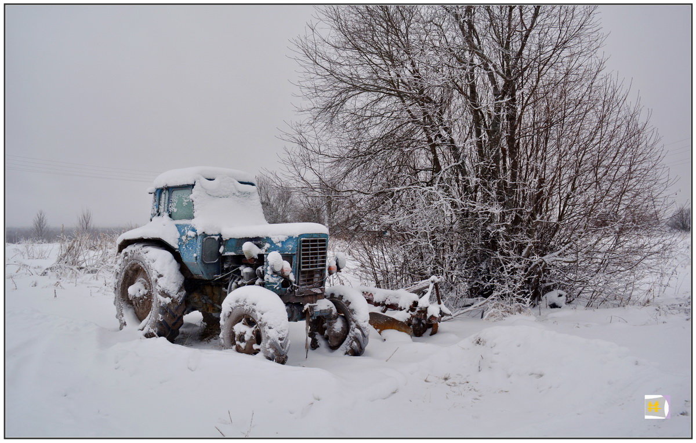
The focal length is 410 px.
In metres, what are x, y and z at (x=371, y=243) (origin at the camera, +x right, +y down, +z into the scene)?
(0.46, 0.43, 8.08)

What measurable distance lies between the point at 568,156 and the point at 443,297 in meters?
3.21

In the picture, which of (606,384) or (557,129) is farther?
(557,129)

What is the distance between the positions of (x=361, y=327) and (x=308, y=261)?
0.97 meters

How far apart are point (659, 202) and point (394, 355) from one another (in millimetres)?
5513

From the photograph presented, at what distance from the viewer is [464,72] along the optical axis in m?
6.75

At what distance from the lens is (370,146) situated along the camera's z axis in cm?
757

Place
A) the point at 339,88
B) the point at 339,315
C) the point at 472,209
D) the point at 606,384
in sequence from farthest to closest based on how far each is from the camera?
1. the point at 339,88
2. the point at 472,209
3. the point at 339,315
4. the point at 606,384

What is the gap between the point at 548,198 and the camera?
22.7ft

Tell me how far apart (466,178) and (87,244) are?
9.44 metres

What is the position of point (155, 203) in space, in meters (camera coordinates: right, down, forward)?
(-2.60, -0.25, 5.54)

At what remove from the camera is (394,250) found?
7.81m

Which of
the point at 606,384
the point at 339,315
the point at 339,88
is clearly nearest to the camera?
the point at 606,384

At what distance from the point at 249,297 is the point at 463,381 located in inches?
85.2

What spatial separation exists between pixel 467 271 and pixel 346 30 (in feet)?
16.7

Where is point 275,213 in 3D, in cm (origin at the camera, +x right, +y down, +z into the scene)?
(-188, -22, 1055)

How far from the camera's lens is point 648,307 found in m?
5.91

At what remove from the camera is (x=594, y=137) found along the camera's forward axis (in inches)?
268

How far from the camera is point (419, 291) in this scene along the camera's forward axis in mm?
6137

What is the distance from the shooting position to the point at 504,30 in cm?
716

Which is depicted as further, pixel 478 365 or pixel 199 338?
pixel 199 338

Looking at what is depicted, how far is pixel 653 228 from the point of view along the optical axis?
22.6ft

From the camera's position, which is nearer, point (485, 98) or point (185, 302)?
point (185, 302)
